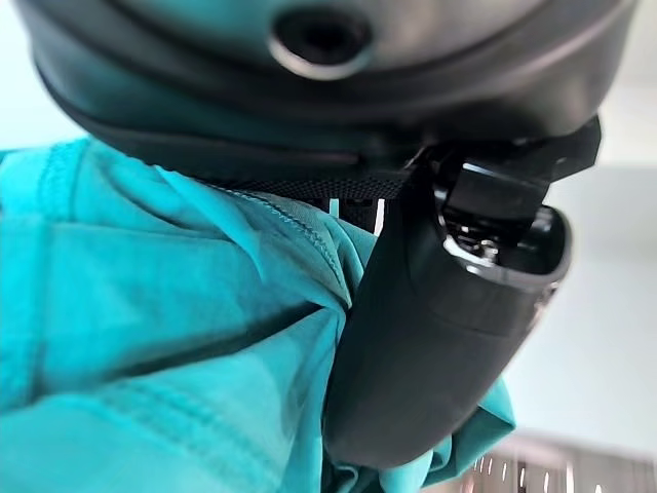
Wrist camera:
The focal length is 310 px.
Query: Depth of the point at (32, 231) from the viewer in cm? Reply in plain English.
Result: About 7.7 cm.
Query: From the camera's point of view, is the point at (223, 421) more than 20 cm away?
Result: no
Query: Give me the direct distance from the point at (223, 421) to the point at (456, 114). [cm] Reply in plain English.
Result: I'd say 8.5 cm.
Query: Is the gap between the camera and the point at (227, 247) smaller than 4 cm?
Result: no
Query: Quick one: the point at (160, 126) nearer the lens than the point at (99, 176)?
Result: yes
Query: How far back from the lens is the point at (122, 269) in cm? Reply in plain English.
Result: Its depth is about 8.4 cm.
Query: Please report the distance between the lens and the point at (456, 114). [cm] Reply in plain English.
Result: Maybe 6.1 cm.
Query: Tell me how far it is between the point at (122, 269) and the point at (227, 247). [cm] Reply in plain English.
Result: I get 2.8 cm.
